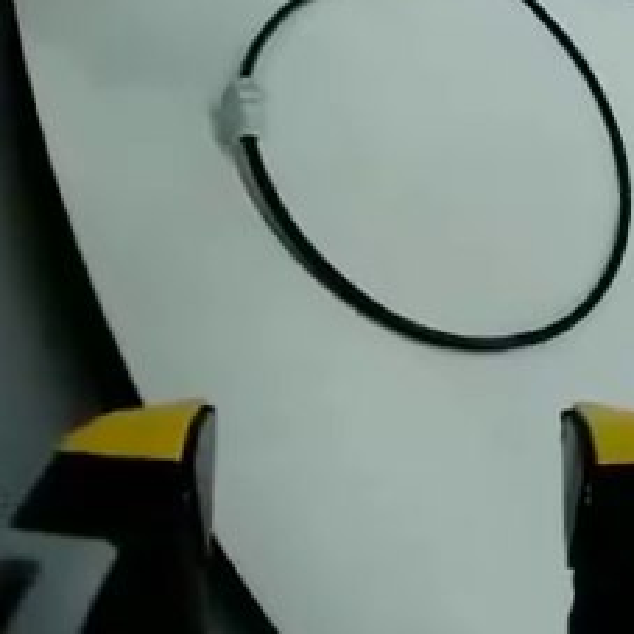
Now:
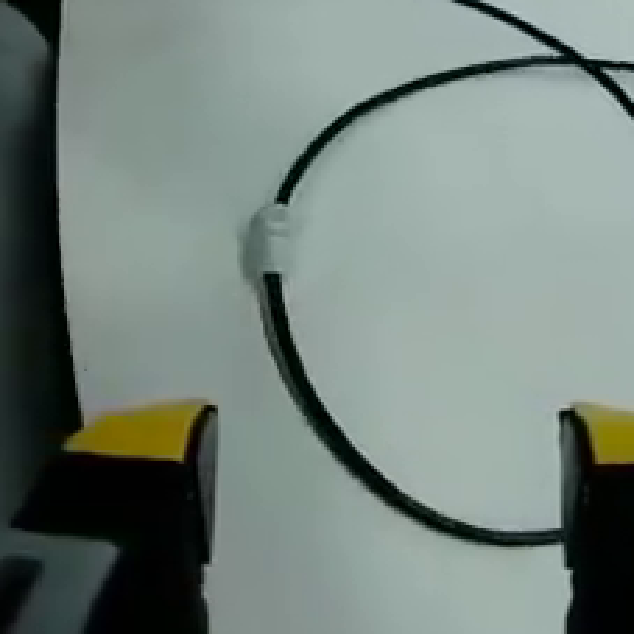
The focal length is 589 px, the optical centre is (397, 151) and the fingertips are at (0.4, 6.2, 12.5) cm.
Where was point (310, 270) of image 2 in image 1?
[277, 135]
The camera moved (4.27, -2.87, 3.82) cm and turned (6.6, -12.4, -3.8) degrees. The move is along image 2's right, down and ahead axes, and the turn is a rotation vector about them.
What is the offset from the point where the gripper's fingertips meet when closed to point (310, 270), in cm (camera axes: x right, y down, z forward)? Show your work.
Match in image 1: (277, 135)
Lens distortion: small
Without the rotation = (277, 135) rotated by (-6.6, 12.4, 3.8) degrees = (405, 199)
Disparity in x = 405 - 310 = 95 px
Pixels from centre = 405 - 397 = 8 px
Depth = (focal length · move right - pixels from centre · move ahead) / disparity = (589 · 4.27 - 8 · 3.82) / 95 = (2515.03 - 30.56) / 95 = 2484.47 / 95 = 26.2 cm
Right of the camera ≈ -4.0 cm
Down from the camera ≈ 5.4 cm
Offset = (right, down, depth) - fingertips = (-4.0, 5.4, 26.2) - (0.4, 6.2, 12.5) = (-4.4, -0.8, 13.7) cm
Between the fingers? no
